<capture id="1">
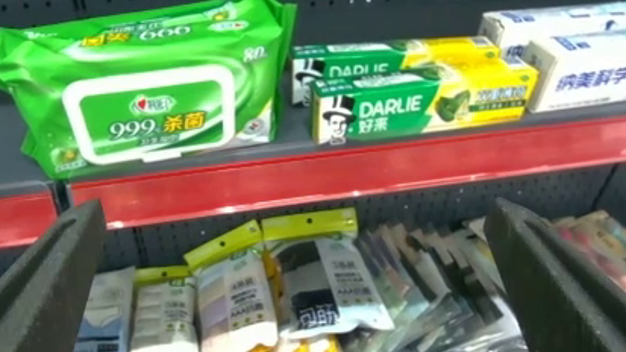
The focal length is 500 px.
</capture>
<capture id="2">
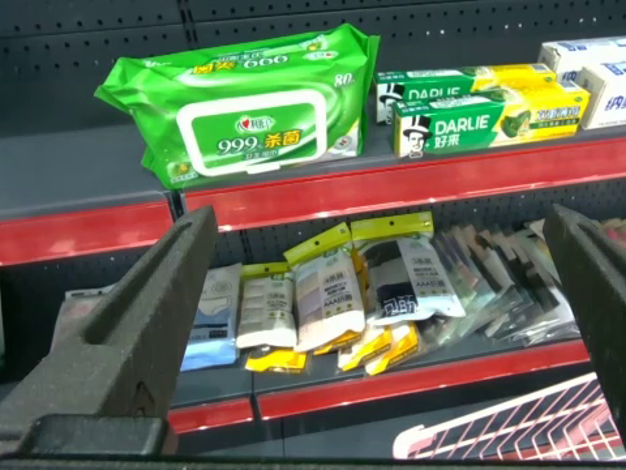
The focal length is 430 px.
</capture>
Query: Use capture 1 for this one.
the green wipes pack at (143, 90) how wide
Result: 11.0 centimetres
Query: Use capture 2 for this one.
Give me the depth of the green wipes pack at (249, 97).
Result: 33.9 centimetres
